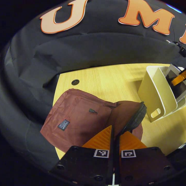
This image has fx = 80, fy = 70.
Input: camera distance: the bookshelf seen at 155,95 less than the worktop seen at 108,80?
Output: Yes.
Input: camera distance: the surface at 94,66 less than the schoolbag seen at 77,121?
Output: No.
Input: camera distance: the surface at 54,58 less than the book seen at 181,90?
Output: No.
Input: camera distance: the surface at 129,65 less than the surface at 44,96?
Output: No.
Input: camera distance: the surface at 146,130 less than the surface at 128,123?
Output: No.
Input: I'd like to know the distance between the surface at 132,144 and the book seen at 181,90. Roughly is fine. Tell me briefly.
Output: Approximately 15 inches.
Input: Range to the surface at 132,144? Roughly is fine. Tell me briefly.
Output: About 3 inches.
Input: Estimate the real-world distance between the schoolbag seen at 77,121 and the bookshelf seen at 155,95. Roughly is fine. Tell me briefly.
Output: 14 inches
